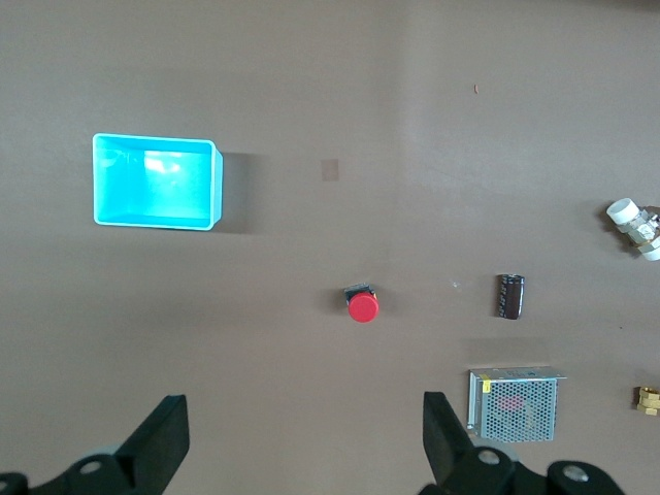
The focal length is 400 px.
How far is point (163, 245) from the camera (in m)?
0.561
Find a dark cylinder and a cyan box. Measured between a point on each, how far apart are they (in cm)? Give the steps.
Dark cylinder: pixel (510, 296), depth ≈ 57.1 cm
Cyan box: pixel (157, 180), depth ≈ 54.8 cm
Offset across the image ≈ 52.3 cm
Depth offset = 57.1 - 54.8 = 2.3 cm
Straight-line distance = sqrt(offset across the image^2 + depth offset^2) = sqrt(52.3^2 + 2.3^2) = 52.4 cm
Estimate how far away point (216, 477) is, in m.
0.610
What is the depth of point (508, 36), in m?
0.543
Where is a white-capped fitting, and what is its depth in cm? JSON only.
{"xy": [635, 226], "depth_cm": 55.1}
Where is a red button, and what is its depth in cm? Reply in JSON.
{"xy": [363, 307], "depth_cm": 50.8}
